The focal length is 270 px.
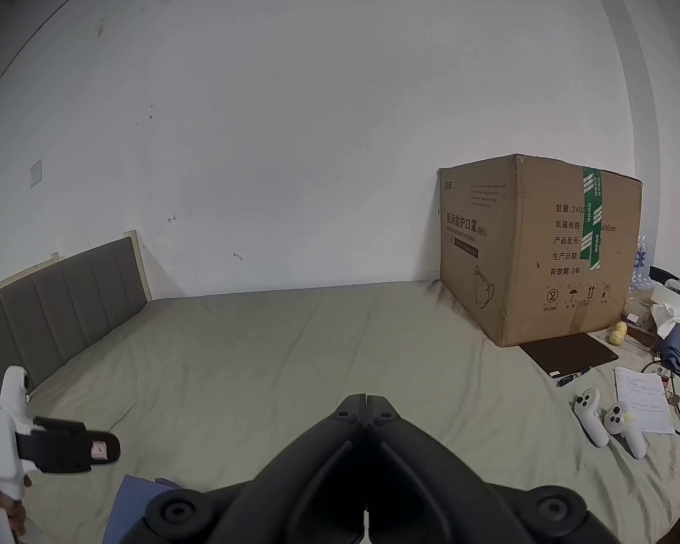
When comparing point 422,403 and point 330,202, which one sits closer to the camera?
point 422,403

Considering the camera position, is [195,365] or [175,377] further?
[195,365]

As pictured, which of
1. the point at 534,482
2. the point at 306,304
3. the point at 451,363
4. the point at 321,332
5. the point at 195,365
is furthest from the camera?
the point at 306,304

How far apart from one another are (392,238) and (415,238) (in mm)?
103

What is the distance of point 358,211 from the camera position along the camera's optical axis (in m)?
1.134

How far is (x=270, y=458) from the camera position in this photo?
0.378 m

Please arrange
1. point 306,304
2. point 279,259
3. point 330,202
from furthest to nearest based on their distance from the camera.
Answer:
point 279,259 > point 330,202 > point 306,304

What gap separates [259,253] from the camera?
1202 mm

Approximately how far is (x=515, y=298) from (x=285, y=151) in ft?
3.309

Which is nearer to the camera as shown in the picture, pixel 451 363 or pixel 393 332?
pixel 451 363

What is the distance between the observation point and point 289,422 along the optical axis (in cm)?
46.1

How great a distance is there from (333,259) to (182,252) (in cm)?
75.3

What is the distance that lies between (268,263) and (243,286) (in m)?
0.174

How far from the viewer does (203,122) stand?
1.035m

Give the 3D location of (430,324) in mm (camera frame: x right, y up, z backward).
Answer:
(276, -160, -785)

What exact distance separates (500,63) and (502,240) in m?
1.000

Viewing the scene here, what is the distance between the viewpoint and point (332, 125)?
1.032 m

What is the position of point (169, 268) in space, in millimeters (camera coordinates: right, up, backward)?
(-882, 25, -1236)

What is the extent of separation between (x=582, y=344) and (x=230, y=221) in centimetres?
139.6

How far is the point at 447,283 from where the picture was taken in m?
1.090

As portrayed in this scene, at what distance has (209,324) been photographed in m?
0.916

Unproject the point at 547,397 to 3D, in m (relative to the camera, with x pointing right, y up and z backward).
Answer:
(0.418, -0.255, -0.405)

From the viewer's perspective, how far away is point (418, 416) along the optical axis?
1.446 feet
